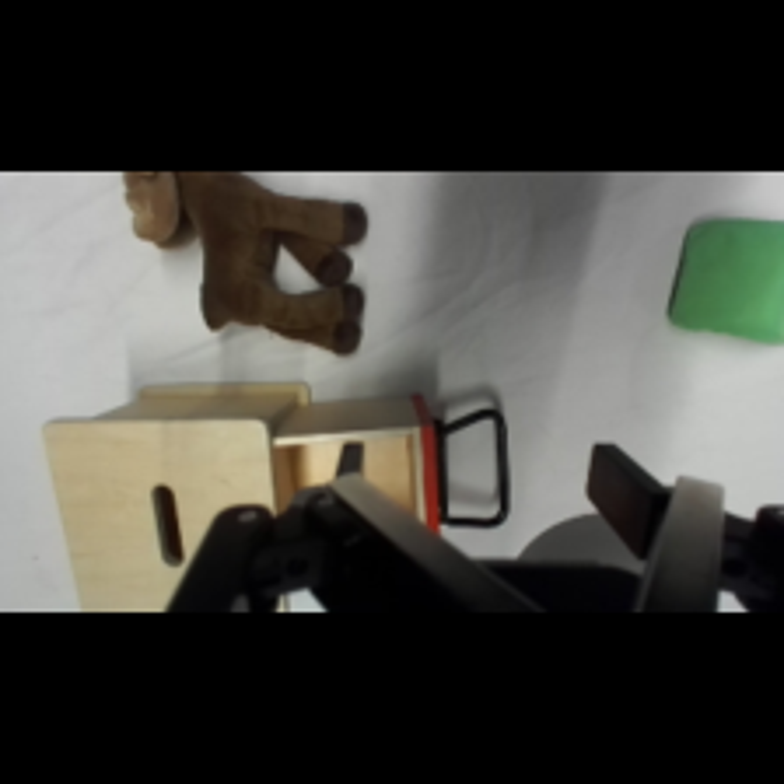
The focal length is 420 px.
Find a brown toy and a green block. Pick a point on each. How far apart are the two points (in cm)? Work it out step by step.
Brown toy: at (243, 225), depth ≈ 29.7 cm
Green block: at (729, 278), depth ≈ 29.9 cm
Gap across the image ≈ 34.5 cm
Depth gap = 29.9 − 29.7 = 0.2 cm
Straight-line distance = √(gap across the image² + depth gap²) = √(34.5² + 0.2²) = 34.5 cm
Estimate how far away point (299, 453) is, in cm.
37.4
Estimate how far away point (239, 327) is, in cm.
36.0
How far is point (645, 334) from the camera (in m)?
0.340
